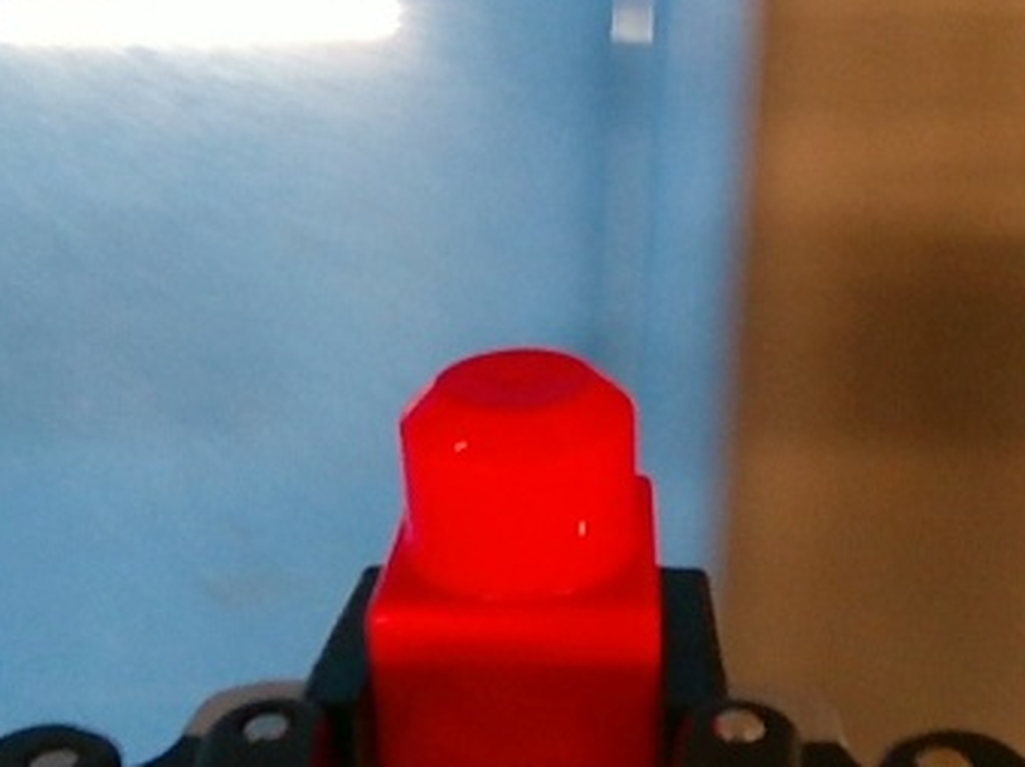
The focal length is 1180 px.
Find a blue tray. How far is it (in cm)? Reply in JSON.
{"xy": [92, 134], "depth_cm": 29.6}
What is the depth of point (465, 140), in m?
0.300
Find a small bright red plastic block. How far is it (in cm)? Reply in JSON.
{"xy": [517, 604], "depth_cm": 12.6}
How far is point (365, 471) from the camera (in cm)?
31.7
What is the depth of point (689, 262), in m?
0.291
